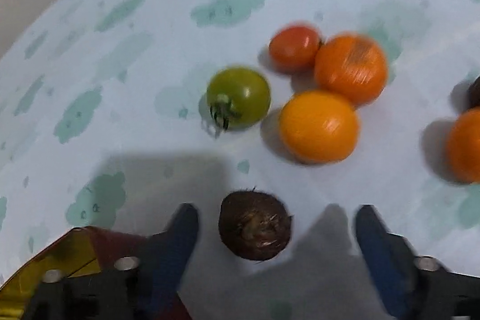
The physical width of the dark brown taro-like root seen at [256, 223] comes out to 3 centimetres.
Side to side, the width of the green tomato seen at [238, 93] is about 3 centimetres.
The breadth of the orange fruit seen at [318, 122] is about 4 centimetres.
